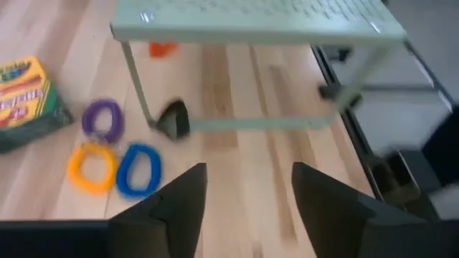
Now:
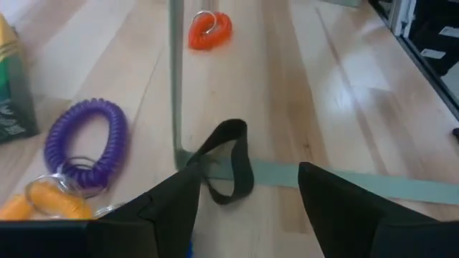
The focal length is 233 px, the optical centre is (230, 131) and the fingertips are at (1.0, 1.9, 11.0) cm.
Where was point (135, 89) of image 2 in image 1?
[121, 88]
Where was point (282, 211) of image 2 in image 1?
[206, 141]
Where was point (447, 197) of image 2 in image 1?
[301, 124]
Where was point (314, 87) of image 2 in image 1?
[231, 71]
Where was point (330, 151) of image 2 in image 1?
[236, 108]
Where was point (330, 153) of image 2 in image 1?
[236, 109]
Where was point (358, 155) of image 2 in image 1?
[252, 107]
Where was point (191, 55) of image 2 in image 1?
[152, 61]
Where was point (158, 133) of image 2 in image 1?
[138, 112]
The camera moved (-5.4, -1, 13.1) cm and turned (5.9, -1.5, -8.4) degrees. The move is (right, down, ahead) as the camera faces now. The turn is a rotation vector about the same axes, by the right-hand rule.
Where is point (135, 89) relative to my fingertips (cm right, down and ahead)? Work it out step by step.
Match in image 1: (121, 88)
Lens distortion: small, but the shift is too small to rely on once the turn is undone
Depth ≈ 17.0 cm
Right of the camera = (x − centre x) × depth / focal length = (135 − 230) × 17.0 / 233 = -6.9 cm
Down from the camera = (y − centre y) × depth / focal length = (89 − 131) × 17.0 / 233 = -3.1 cm
Offset = (right, down, depth) − fingertips = (-6.9, -3.1, 17.0) − (1.0, 1.9, 11.0) = (-7.9, -5.0, 6.0) cm
Would closing now pinch that exact spot? no
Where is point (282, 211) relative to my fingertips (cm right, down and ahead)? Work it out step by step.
Match in image 1: (206, 141)
Lens distortion: small
Corrected for the turn = (206, 141) rotated by (-5.9, 1.5, 8.4) degrees = (209, 162)
Disparity in x = 209 − 282 = -73 px
Pixels from centre = 209 − 230 = -21 px
Depth = (focal length × move right − pixels from centre × move ahead) / disparity = (233 × (-5.4) − (-21) × 13.1) / (-73) = (-1258.2 − (-275.1)) / (-73) = -983.1 / (-73) = 13.5 cm
Right of the camera = (x − centre x) × depth / focal length = (282 − 230) × 13.5 / 233 = 3.0 cm
Down from the camera = (y − centre y) × depth / focal length = (211 − 131) × 13.5 / 233 = 4.6 cm
Offset = (right, down, depth) − fingertips = (3.0, 4.6, 13.5) − (1.0, 1.9, 11.0) = (2.0, 2.7, 2.5) cm
Would closing now pinch that exact spot? no
